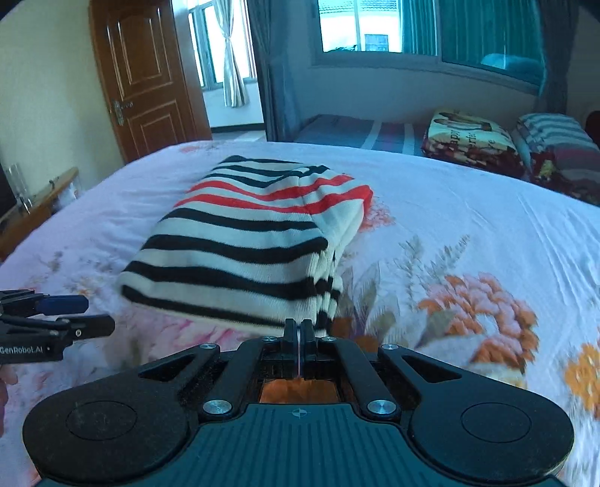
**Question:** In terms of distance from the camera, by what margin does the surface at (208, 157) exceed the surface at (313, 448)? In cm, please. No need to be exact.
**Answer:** 47 cm farther.

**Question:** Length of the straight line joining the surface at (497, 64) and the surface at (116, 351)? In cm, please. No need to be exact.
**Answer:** Close to 234 cm.

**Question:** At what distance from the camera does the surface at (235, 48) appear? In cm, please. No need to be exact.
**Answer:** About 274 cm from the camera.

